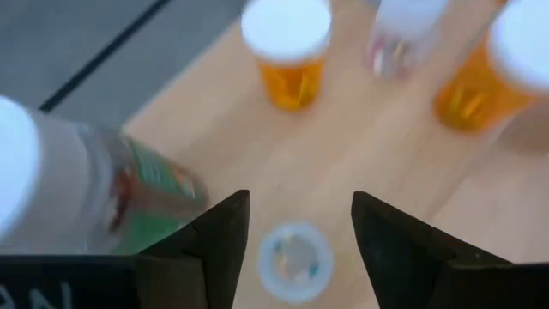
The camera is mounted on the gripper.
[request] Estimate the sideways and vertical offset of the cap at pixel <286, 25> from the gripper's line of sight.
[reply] 0.005 m left and 0.070 m up
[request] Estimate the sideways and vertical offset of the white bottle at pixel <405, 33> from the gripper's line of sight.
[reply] 0.063 m right and 0.068 m up
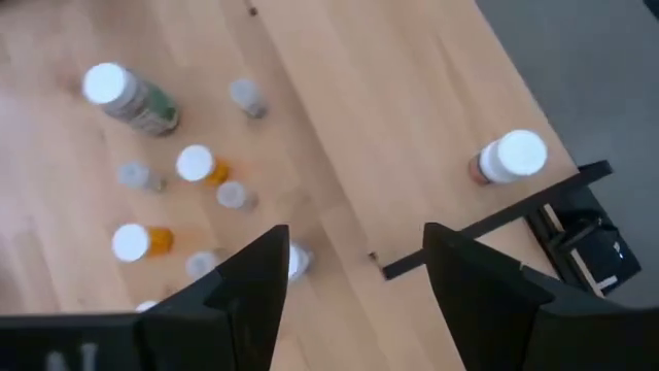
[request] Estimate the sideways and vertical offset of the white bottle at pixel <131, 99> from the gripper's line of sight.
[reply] 0.237 m left and 0.015 m up
